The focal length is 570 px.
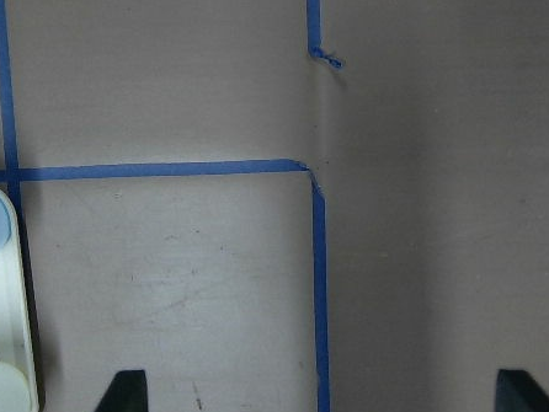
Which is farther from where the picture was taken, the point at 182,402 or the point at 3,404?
the point at 182,402

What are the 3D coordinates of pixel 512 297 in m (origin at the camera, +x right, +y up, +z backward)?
(0.190, -0.073, -0.457)

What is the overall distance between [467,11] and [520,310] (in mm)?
239

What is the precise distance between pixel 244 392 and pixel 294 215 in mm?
153

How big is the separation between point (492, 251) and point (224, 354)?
0.757 ft

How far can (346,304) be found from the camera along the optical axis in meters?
0.462

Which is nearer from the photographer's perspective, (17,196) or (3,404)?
(3,404)

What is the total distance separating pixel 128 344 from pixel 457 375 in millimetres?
269

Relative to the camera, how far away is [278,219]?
453 millimetres

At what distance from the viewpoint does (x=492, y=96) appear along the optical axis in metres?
0.432

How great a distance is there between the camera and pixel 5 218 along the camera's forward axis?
444 mm

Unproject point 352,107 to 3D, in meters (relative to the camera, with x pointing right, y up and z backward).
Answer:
(0.060, 0.076, -0.437)

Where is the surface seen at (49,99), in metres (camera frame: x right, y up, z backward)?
(-0.175, 0.083, -0.443)

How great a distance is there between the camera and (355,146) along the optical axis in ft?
1.449

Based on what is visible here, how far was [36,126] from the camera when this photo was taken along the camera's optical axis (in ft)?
1.467

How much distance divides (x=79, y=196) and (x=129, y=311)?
0.102 metres

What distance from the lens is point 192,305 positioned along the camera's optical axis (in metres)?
0.467

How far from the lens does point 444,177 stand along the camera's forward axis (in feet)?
1.455

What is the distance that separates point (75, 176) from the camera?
1.486 ft

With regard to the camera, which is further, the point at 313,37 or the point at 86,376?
the point at 86,376

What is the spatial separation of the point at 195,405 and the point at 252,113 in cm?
24.4
